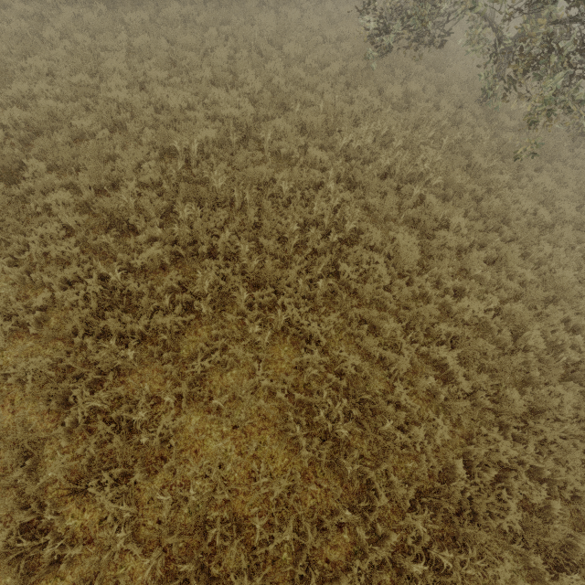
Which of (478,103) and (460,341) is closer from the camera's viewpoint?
(460,341)

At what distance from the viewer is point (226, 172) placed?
803 centimetres

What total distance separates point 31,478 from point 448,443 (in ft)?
21.4

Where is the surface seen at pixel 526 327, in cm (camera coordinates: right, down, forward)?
(494, 74, 616)

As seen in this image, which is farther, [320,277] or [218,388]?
[320,277]

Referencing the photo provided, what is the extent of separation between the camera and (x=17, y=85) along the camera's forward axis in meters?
7.72

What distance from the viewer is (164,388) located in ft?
16.7

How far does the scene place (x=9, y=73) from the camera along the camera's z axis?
8.16m

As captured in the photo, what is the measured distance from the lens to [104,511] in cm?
418

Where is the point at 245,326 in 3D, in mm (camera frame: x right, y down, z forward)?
(-885, 645, 5500)

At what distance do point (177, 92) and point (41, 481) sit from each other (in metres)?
10.0

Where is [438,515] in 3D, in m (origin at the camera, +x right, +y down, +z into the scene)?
(2.16, 3.29, 4.33)

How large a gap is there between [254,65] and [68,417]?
12043 millimetres

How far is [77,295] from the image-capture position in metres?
5.58

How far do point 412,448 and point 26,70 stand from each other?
13.5 metres

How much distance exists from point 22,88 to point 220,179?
6.17 meters

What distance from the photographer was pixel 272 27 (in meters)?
11.9

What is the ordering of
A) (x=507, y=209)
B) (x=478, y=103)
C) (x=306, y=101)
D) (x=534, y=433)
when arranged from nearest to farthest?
(x=534, y=433), (x=507, y=209), (x=306, y=101), (x=478, y=103)

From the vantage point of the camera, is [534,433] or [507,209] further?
[507,209]

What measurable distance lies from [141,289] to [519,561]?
308 inches

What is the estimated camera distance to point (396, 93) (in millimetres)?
10477

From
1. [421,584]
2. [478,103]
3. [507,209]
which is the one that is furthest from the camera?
[478,103]

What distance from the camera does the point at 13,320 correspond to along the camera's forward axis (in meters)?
5.11
